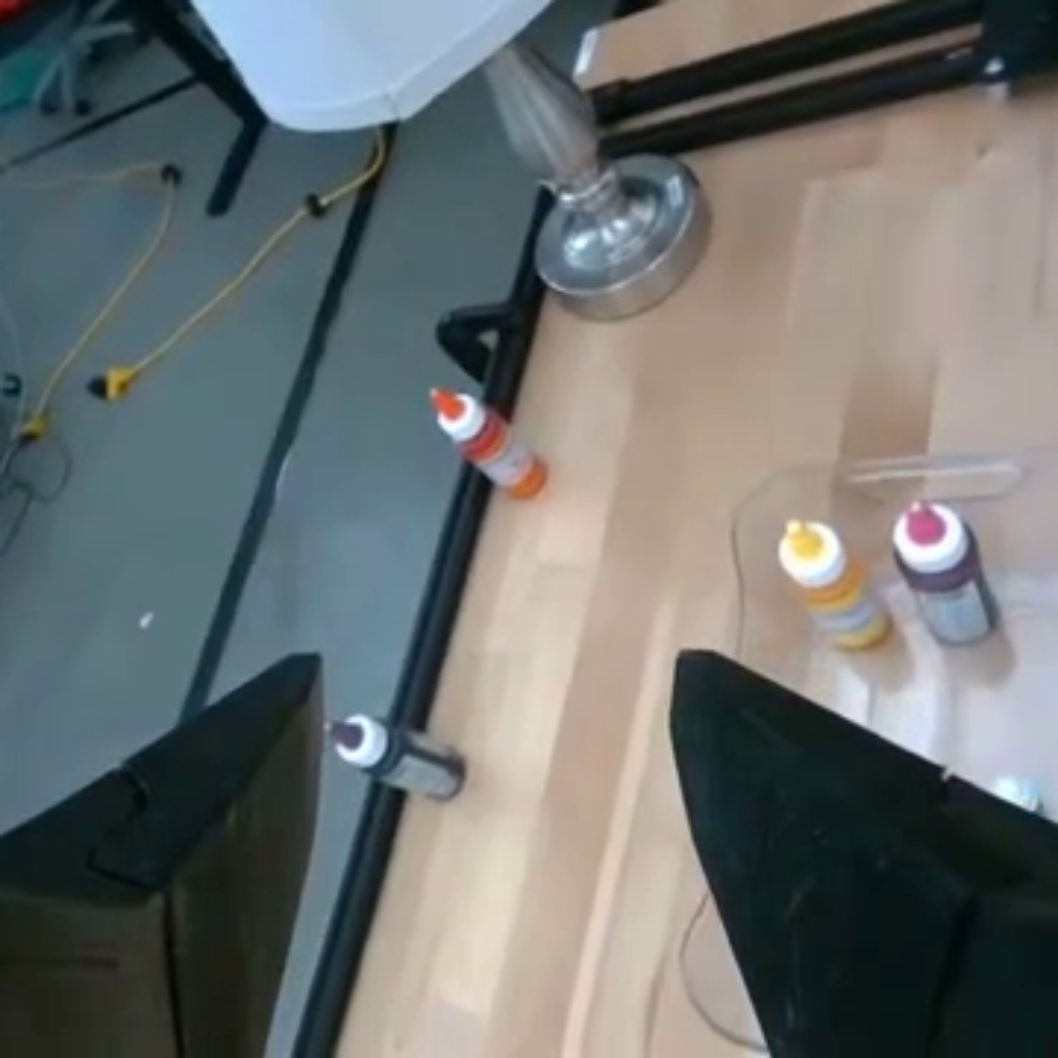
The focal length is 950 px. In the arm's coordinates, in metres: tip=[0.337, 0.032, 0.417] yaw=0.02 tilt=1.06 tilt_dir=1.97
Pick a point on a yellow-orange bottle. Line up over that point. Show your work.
Yellow-orange bottle: at (830, 574)
Where the gripper would land: (986, 1050)
Error right in the image: about 0.002 m
Error up in the image: about 0.187 m
Image right, in the arm's axes = (cos(yaw), sin(yaw)) = (cos(0.02), sin(0.02)) = (1.000, 0.020)
Image up, in the arm's axes = (-sin(yaw), cos(yaw)) = (-0.020, 1.000)
Move = error right * image right + error up * image up = 0.002 * (1.000, 0.020) + 0.187 * (-0.020, 1.000) = (-0.002, 0.187) m
Target = tip + move = (0.337, 0.032) + (-0.002, 0.187) = (0.335, 0.219) m
Length of the move = sqrt((-0.002)^2 + 0.187^2) = 0.187 m
Lined up before the move (within 0.02 m)? 0.187 >= 0.02, so no
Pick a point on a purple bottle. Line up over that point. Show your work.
Purple bottle: at (933, 542)
Where the gripper would land: (986, 1050)
Error right in the image: about 0.047 m, ignoring height (the point only appears left of the landing spot because of the viewpoint)
Error up in the image: about 0.184 m
Image right, in the arm's axes = (cos(yaw), sin(yaw)) = (cos(0.02), sin(0.02)) = (1.000, 0.020)
Image up, in the arm's axes = (-sin(yaw), cos(yaw)) = (-0.020, 1.000)
Move = error right * image right + error up * image up = 0.047 * (1.000, 0.020) + 0.184 * (-0.020, 1.000) = (0.043, 0.185) m
Target = tip + move = (0.337, 0.032) + (0.043, 0.185) = (0.380, 0.217) m
Length of the move = sqrt(0.043^2 + 0.185^2) = 0.190 m
Lined up before the move (within 0.02 m)? 0.190 >= 0.02, so no
